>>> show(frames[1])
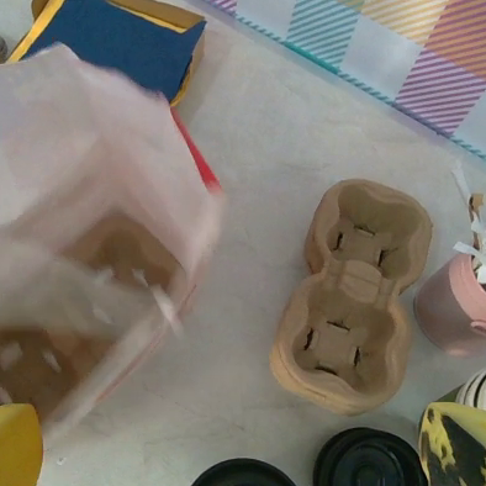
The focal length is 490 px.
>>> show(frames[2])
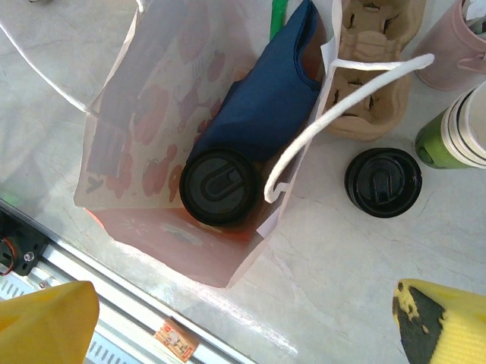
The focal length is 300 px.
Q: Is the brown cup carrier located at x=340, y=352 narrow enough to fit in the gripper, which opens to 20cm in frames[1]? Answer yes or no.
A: yes
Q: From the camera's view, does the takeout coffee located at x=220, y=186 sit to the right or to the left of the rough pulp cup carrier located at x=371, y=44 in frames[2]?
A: left
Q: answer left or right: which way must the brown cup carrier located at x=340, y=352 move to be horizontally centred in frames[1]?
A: left
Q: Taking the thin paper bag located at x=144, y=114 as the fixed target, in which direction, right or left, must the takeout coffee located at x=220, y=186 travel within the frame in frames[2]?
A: left
